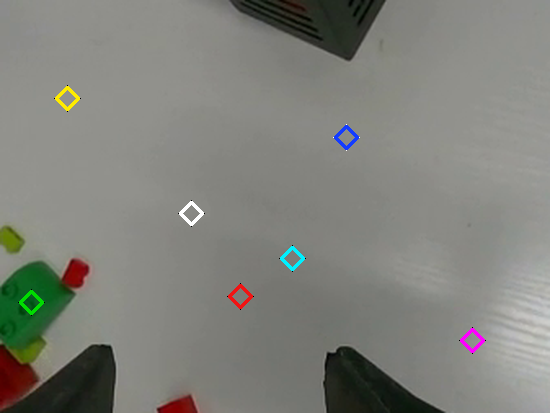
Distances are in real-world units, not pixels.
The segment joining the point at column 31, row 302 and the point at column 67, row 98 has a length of 12.8 centimeters.
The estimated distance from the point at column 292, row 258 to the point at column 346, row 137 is 7.0 centimeters.
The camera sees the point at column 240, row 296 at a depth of 35.3 centimeters.
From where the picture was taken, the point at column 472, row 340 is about 31.8 centimeters away.
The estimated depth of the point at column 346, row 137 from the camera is 34.6 centimeters.
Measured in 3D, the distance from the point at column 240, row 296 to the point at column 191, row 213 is 5.6 centimeters.
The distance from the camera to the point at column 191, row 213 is 36.6 centimeters.
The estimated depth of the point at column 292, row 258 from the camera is 34.7 centimeters.
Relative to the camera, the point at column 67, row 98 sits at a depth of 39.7 centimeters.
